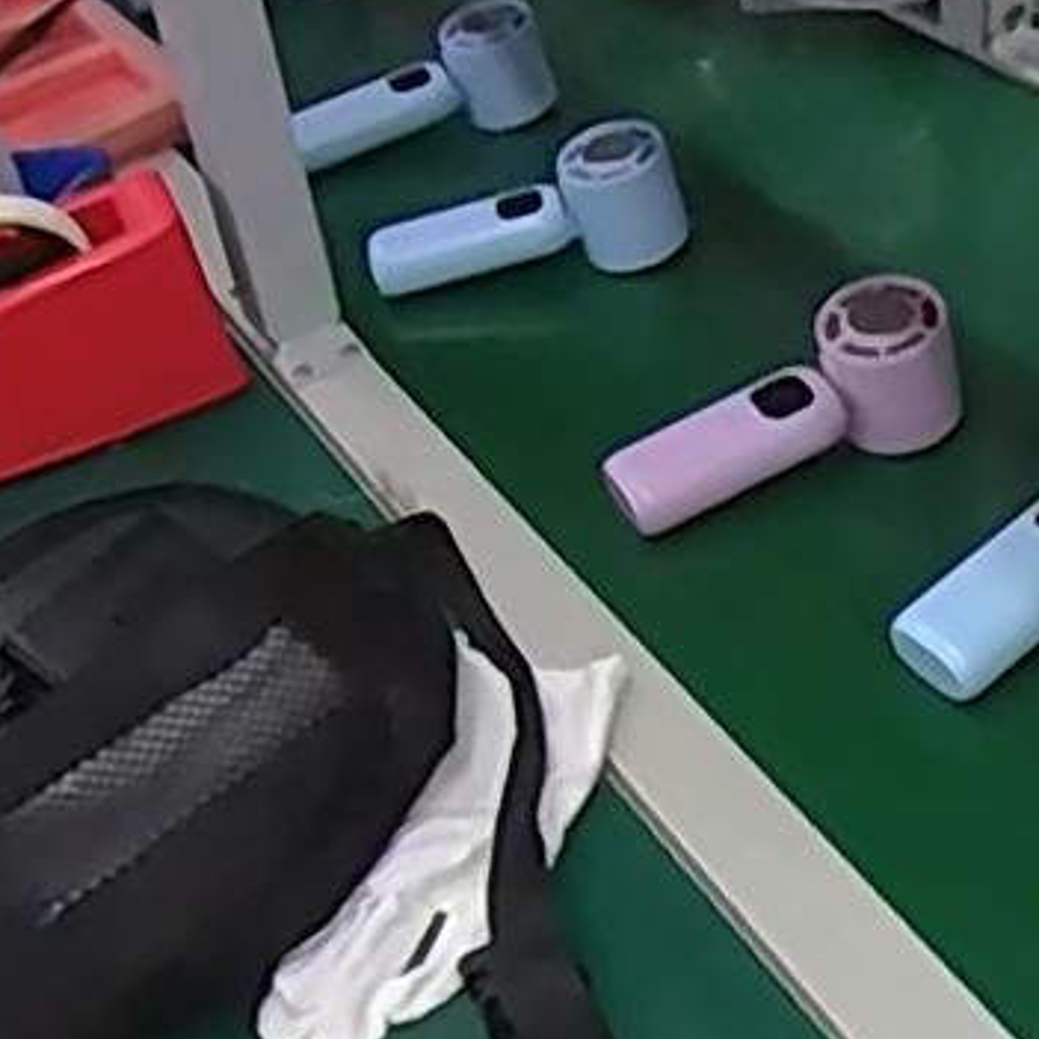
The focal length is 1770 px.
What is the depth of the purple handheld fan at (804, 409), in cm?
74.3
